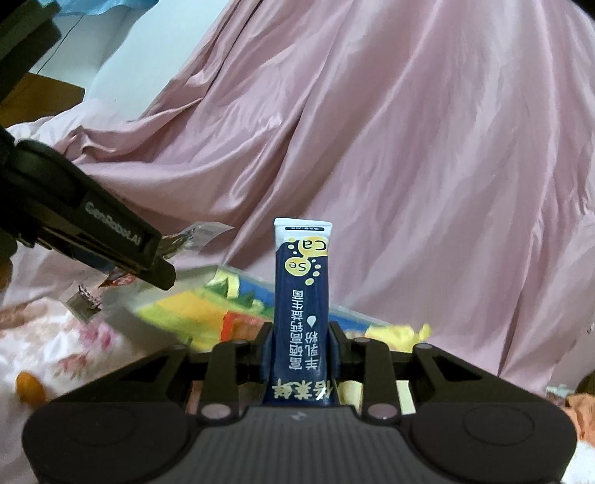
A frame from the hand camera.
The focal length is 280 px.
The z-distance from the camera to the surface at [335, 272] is 535 millimeters.
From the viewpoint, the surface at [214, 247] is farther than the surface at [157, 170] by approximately 121 millimeters.
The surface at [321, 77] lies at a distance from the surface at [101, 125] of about 609 millimeters.
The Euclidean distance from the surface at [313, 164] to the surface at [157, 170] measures 266 millimeters.
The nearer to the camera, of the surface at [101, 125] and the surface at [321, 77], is the surface at [321, 77].
